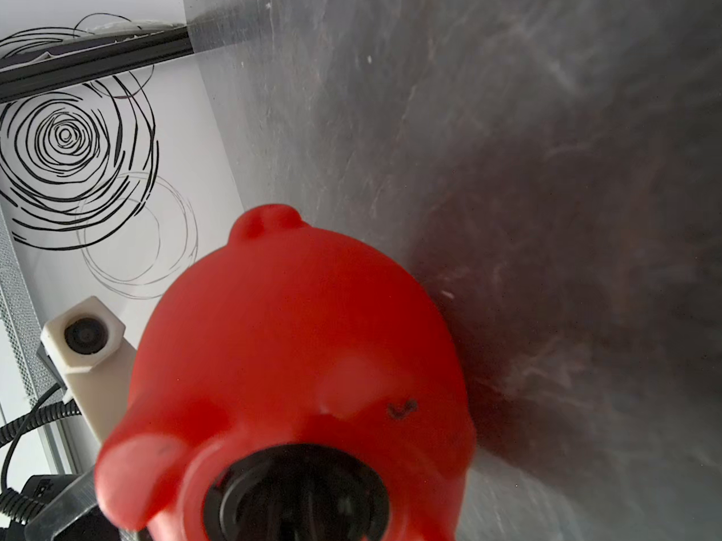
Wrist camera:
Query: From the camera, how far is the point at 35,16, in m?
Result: 0.487 meters
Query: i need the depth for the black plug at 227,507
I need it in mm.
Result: 81 millimeters
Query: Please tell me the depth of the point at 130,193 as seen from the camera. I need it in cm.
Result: 58.5 centimeters
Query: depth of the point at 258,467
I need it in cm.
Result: 8.2 centimeters
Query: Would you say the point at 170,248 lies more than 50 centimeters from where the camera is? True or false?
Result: True
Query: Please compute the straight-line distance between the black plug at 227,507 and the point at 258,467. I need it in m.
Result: 0.011 meters
